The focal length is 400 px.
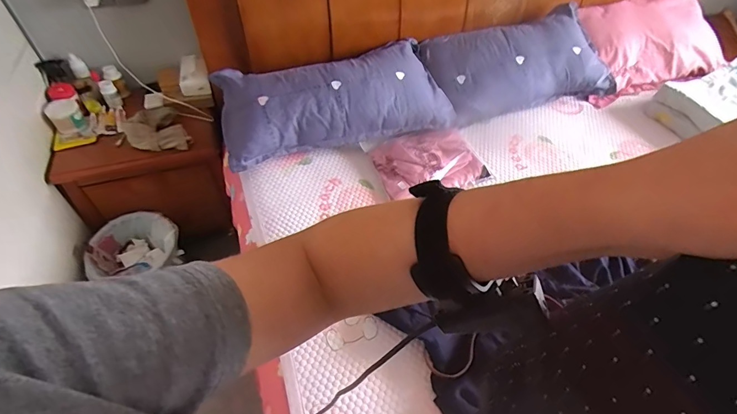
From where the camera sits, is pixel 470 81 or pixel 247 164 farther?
pixel 470 81

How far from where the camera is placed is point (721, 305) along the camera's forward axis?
16.1 centimetres

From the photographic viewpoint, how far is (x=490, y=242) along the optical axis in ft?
0.702

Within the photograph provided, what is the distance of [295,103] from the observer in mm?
1111

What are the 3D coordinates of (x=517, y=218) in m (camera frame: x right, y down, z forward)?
(0.077, 0.006, 0.205)

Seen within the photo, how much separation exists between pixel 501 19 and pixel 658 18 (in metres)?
0.593

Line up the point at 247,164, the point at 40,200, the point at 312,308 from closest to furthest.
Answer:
1. the point at 312,308
2. the point at 247,164
3. the point at 40,200

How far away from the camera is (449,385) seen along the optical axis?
78.5 centimetres

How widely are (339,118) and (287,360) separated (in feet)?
2.165

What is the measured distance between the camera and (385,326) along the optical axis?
2.934 ft

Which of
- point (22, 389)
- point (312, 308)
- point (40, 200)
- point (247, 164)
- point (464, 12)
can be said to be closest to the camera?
point (22, 389)

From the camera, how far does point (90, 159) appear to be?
4.078 ft

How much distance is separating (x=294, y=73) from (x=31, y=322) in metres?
1.145

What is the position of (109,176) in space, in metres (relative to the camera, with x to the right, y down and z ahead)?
(-0.805, -0.096, 1.261)

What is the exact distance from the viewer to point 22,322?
6.66 inches

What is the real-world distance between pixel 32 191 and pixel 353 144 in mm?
973

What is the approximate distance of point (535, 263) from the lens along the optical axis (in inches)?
8.13

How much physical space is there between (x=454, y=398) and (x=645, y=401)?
0.634 metres

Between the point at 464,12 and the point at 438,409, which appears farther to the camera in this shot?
the point at 464,12

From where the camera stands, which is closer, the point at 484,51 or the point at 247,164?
the point at 247,164

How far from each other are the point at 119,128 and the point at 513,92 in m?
1.308

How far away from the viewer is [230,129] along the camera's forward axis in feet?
3.748

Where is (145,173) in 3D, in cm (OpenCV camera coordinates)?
(-72.4, -10.8, 131.3)
